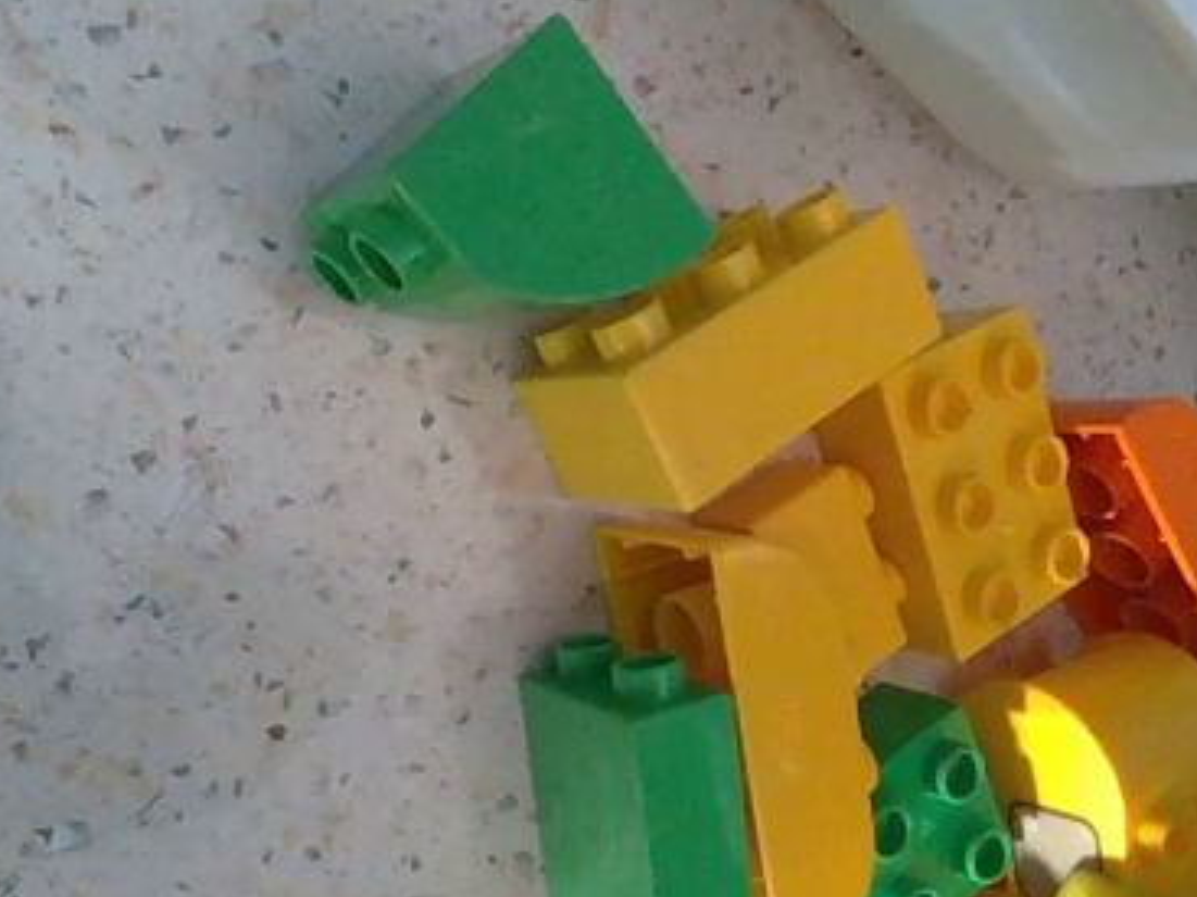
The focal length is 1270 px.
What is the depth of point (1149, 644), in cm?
21.2
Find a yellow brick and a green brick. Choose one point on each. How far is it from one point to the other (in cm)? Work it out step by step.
Yellow brick: pixel (666, 393), depth ≈ 15.2 cm
Green brick: pixel (637, 768), depth ≈ 15.6 cm
Offset in the image plane ≈ 4.5 cm
Depth offset = 15.6 - 15.2 = 0.4 cm
Straight-line distance = √(offset in the image plane² + depth offset²) = √(4.5² + 0.4²) = 4.5 cm
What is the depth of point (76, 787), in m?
0.153
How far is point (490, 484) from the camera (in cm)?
17.6
